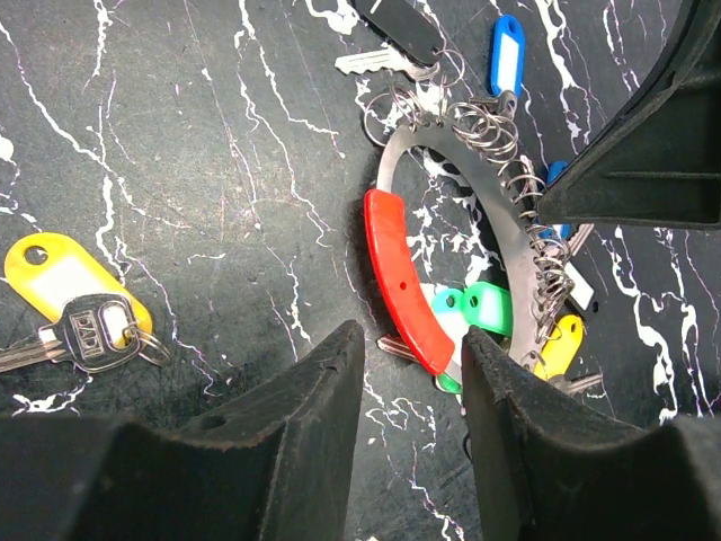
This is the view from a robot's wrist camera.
<question>Which way do you tap the green key near (484,303), left or right in this view, to close the gap between it and the yellow-tagged key near (53,273)?</question>
<answer>left</answer>
<question>If this photo were mirrored left-to-right, would the green key near (484,303) then appear to the left of the yellow-tagged key near (53,273)?</question>
<answer>yes</answer>
<question>To make the green key near (484,303) as far from the camera as the yellow-tagged key near (53,273), which way would the green key near (484,303) need to move, toward the camera or away from the camera?</question>
<answer>toward the camera</answer>
<question>Taking image rows numbered from the bottom, is the row of the black tag near (401,27) minus the row of the green key near (484,303) positive or negative?</question>
<answer>positive</answer>
